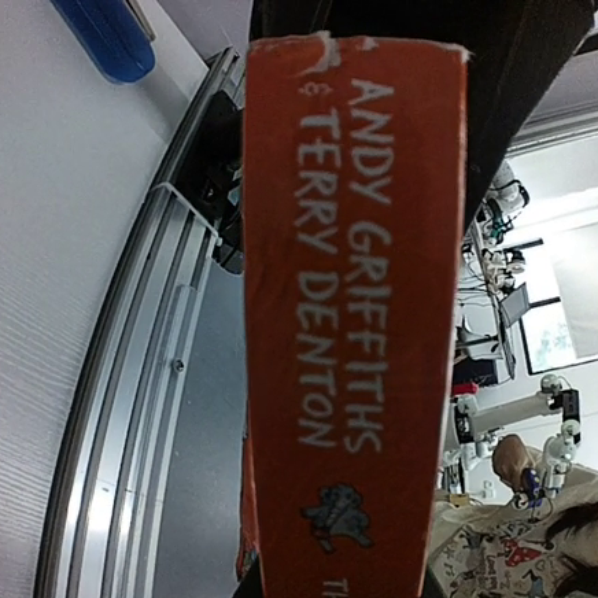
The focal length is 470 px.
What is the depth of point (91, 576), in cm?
26.0
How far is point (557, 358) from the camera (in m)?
5.03
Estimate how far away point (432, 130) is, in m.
0.04
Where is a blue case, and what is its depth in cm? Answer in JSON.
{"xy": [106, 28], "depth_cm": 35.8}
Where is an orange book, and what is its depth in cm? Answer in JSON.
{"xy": [353, 151], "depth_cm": 4.5}
